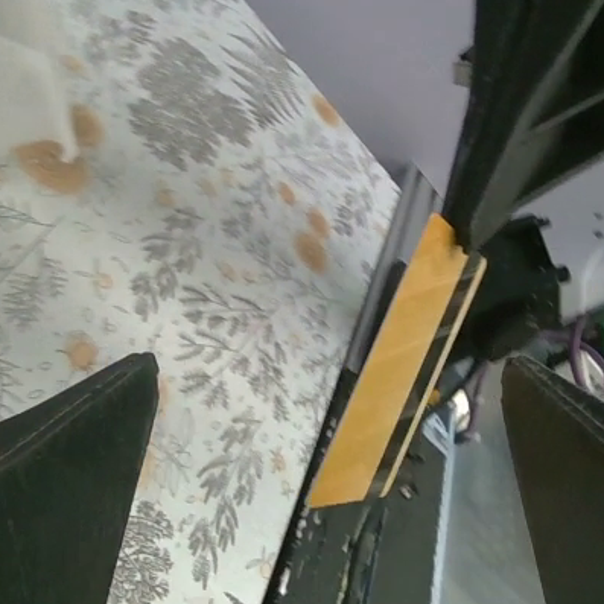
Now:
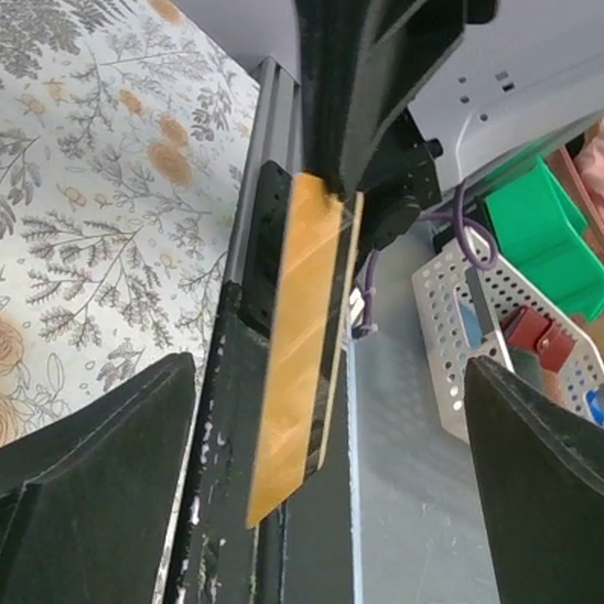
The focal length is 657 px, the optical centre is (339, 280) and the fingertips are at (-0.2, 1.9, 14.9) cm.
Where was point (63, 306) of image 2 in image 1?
[202, 368]
